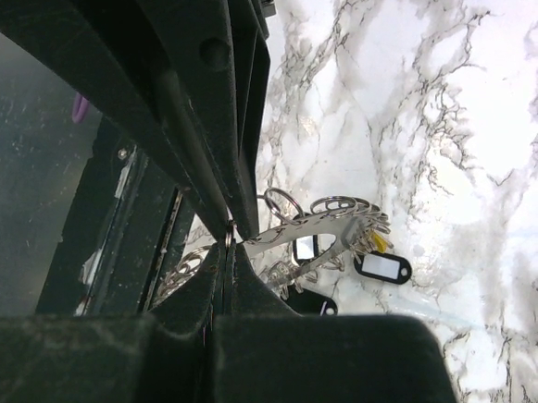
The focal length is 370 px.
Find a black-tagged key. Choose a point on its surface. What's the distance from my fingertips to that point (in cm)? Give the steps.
Where the fingertips would meet: pixel (229, 251), depth ≈ 14.9 cm
Black-tagged key: pixel (391, 268), depth ≈ 29.2 cm
Ahead = object depth - fingertip depth = 29.2 - 14.9 = 14.3 cm
Right of the fingertips ≈ 12.5 cm
Down from the fingertips ≈ 3.3 cm
Distance = √(ahead² + right² + down²) = √(14.3² + 12.5² + 3.3²) = 19.3 cm
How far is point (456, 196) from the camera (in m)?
0.290
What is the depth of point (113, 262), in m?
0.378
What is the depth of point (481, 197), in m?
0.284
